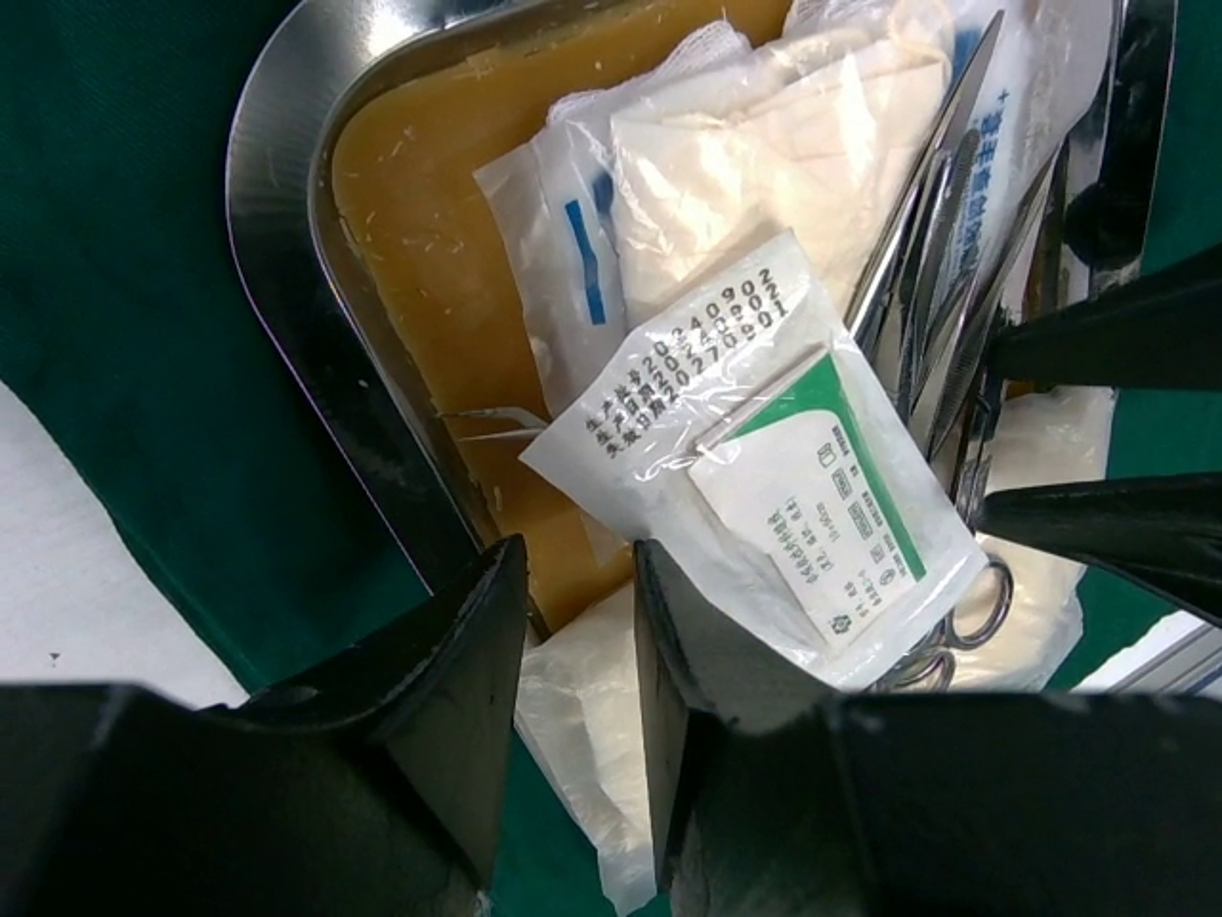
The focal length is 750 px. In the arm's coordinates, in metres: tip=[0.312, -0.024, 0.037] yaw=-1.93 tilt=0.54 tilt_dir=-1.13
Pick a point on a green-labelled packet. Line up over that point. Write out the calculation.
Green-labelled packet: at (802, 478)
Where the gripper would land: (554, 510)
Gap right in the image ≈ 0.044 m
Gap up in the image ≈ 0.012 m
Image right, in the arm's axes = (cos(yaw), sin(yaw)) = (cos(-1.93), sin(-1.93)) = (-0.352, -0.936)
Image up, in the arm's axes = (-sin(yaw), cos(yaw)) = (0.936, -0.352)
Move = gap right × image right + gap up × image up = 0.044 × (-0.352, -0.936) + 0.012 × (0.936, -0.352) = (-0.004, -0.045) m
Target = tip + move = (0.312, -0.024) + (-0.004, -0.045) = (0.308, -0.069) m
Distance to move = √((-0.004)² + (-0.045)²) = 0.045 m
Lined up before moving (within 0.02 m)? 0.045 ≥ 0.02, so no
